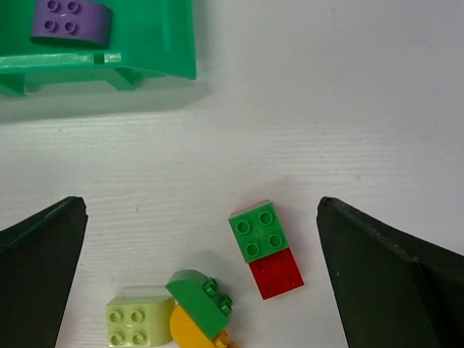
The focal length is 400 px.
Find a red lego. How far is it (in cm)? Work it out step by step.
Position in the image: (276, 273)
Edge pixels: (255, 282), (296, 266)
Span in pixels = sqrt((296 - 255)**2 + (282 - 266)**2) = 44 px
Physical span ~ 3.0 cm
Distance from the camera = focal length * physical span / span in pixels = 400 * 3.0 / 44 = 27.3 cm
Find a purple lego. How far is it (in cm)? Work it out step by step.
Position in the image: (63, 19)
Edge pixels: (35, 19), (110, 24)
Span in pixels = sqrt((110 - 35)**2 + (24 - 19)**2) = 75 px
Physical span ~ 5.7 cm
Distance from the camera = focal length * physical span / span in pixels = 400 * 5.7 / 75 = 30.4 cm
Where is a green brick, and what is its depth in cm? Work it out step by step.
Position in the image: (257, 230)
Edge pixels: (249, 209), (268, 255)
Span in pixels = sqrt((268 - 249)**2 + (255 - 209)**2) = 50 px
Physical span ~ 3.3 cm
Distance from the camera = focal length * physical span / span in pixels = 400 * 3.3 / 50 = 26.4 cm
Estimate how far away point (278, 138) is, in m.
0.304
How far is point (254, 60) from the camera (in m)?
0.310
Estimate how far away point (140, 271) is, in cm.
31.0
